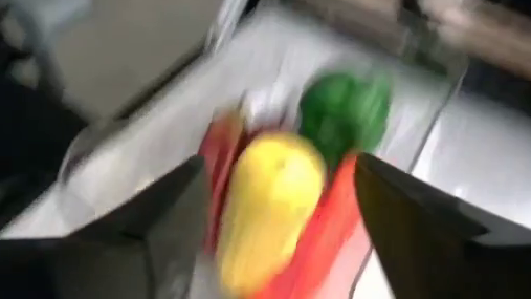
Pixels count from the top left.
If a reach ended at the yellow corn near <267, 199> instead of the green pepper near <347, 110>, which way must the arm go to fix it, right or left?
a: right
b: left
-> a
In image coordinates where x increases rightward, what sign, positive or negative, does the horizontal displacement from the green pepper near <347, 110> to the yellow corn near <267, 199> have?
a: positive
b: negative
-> b
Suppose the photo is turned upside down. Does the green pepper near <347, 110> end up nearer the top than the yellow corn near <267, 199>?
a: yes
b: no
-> b
